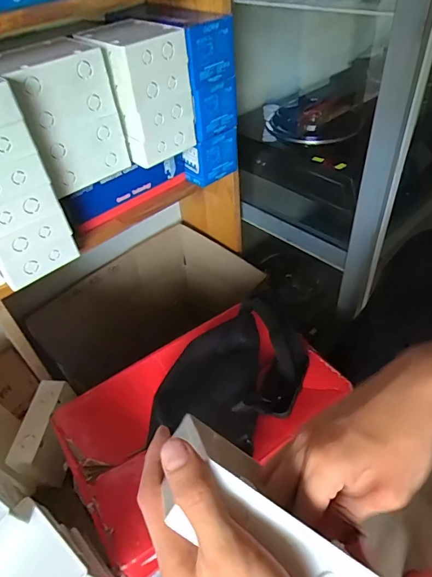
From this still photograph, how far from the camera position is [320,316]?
3.974 ft

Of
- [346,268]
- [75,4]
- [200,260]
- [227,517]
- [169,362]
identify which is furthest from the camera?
[200,260]

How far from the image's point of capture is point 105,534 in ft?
1.438

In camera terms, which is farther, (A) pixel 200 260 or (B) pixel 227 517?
(A) pixel 200 260

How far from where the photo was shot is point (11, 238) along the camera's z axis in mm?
513

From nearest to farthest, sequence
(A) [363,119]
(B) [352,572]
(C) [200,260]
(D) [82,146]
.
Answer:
(B) [352,572] < (D) [82,146] < (A) [363,119] < (C) [200,260]

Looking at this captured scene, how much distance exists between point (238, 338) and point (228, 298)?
498mm

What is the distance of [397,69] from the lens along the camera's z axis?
0.501 m

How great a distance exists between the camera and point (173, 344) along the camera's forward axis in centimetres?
63.7

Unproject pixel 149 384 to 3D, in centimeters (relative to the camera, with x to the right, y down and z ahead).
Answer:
(-10.4, 14.8, 60.9)

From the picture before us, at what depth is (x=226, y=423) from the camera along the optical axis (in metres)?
0.479

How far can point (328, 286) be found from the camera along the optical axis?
3.925 ft

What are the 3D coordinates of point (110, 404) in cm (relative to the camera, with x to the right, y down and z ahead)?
(-15.6, 17.2, 58.3)

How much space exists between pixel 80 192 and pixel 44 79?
0.522 ft

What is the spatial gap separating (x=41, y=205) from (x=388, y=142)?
484 millimetres

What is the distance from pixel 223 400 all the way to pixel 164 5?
676 mm

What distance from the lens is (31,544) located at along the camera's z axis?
0.372 m

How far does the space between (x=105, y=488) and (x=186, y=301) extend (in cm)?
64.4

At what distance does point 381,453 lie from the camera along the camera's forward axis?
0.802 feet

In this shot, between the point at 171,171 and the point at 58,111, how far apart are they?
22.9cm

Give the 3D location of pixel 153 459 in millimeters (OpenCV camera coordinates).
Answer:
(-43, 117, 270)

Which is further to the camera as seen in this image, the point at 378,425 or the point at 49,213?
the point at 49,213
